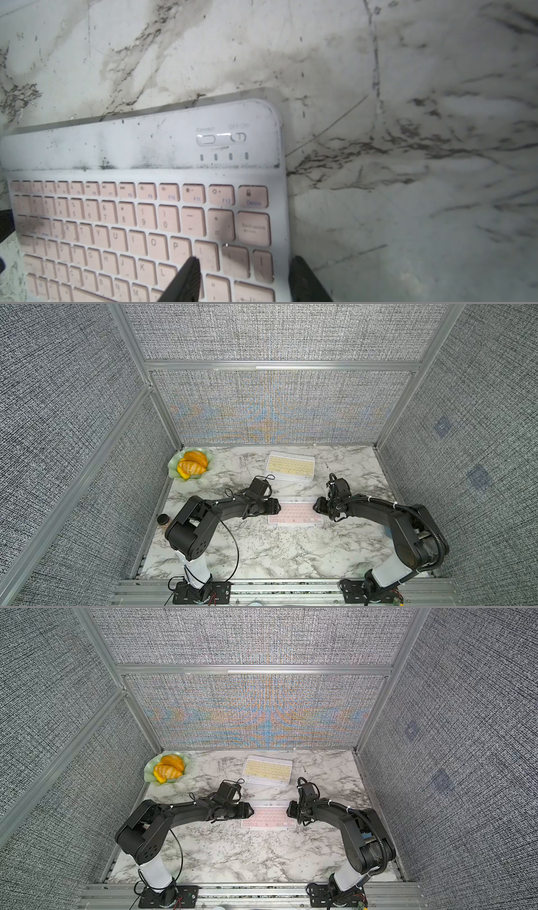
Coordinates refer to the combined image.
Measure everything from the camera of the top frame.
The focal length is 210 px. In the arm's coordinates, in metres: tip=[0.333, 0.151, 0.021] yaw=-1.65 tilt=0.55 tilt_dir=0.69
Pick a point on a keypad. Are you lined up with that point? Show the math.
Keypad: at (135, 223)
Spot straight below the gripper: (248, 267)
Gap right in the picture ≈ -0.073 m
Gap up in the picture ≈ 0.008 m
Picture right, in the arm's axes = (cos(yaw), sin(yaw)) = (cos(-1.65), sin(-1.65)) = (-0.079, -0.997)
Picture up, in the arm's axes = (-sin(yaw), cos(yaw)) = (0.997, -0.079)
Move = gap right · picture right + gap up · picture up = -0.073 · (-0.079, -0.997) + 0.008 · (0.997, -0.079) = (0.014, 0.072) m
New position = tip + move = (0.333, 0.151) + (0.014, 0.072) = (0.347, 0.223) m
Length of the move = √(0.014² + 0.072²) = 0.073 m
Lined up (within 0.02 m)? 0.073 ≥ 0.02, so no
